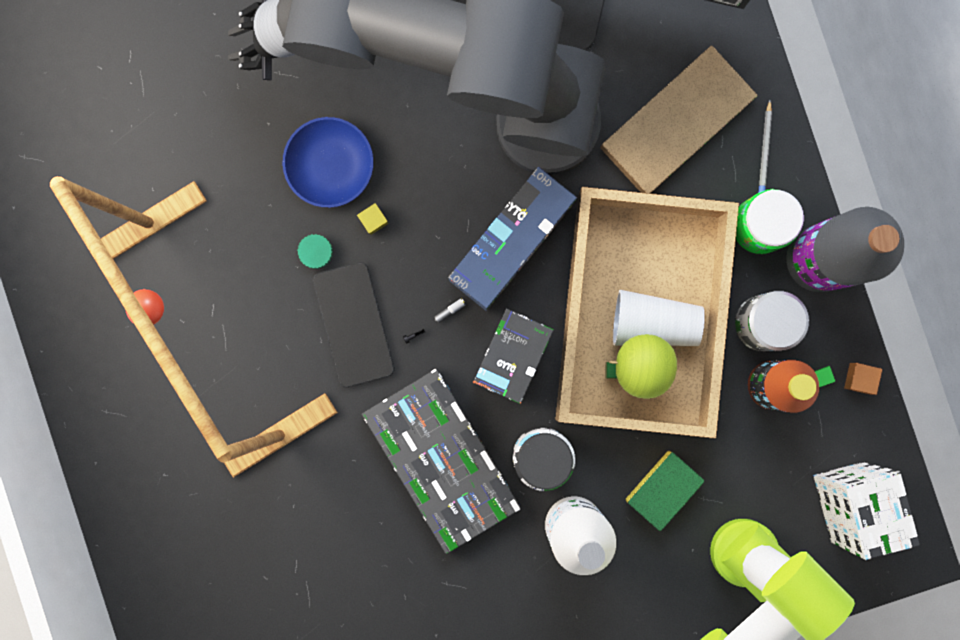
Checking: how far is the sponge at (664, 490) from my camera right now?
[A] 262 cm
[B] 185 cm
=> [B] 185 cm
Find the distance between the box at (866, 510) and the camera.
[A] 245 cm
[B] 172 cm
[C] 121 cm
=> [B] 172 cm
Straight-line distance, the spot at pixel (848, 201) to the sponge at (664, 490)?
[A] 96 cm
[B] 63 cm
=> [A] 96 cm
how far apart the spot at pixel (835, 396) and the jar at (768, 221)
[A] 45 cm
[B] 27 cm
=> [B] 27 cm
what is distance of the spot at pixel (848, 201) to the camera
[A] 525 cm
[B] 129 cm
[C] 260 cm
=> [C] 260 cm
